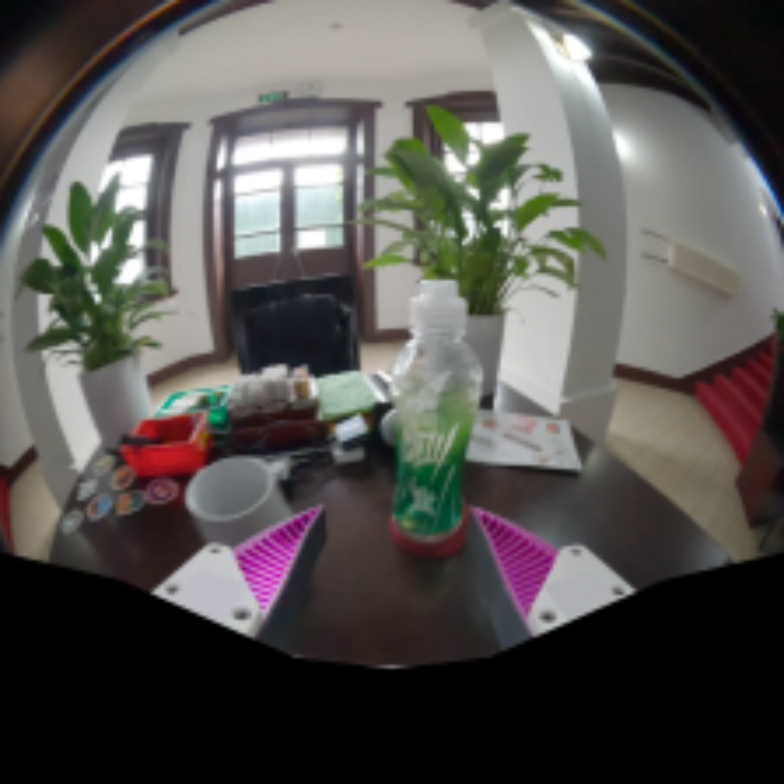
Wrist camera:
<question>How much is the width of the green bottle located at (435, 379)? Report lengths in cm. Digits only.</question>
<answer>5.4</answer>
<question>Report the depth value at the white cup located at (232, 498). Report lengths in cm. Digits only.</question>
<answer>25.6</answer>
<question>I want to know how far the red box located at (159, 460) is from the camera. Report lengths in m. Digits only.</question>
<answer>0.324</answer>
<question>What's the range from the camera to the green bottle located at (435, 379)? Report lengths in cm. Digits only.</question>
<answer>19.8</answer>
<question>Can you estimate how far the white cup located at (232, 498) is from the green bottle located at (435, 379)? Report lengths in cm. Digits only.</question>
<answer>22.4</answer>
